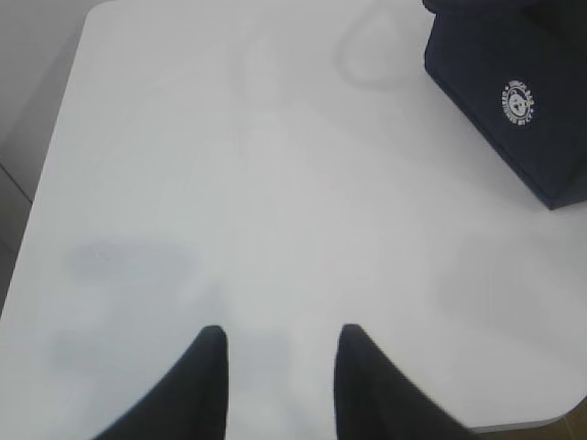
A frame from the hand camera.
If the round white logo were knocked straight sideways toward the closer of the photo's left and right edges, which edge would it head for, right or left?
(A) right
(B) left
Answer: (A) right
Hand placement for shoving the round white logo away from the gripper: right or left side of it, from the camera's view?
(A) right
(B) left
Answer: (B) left
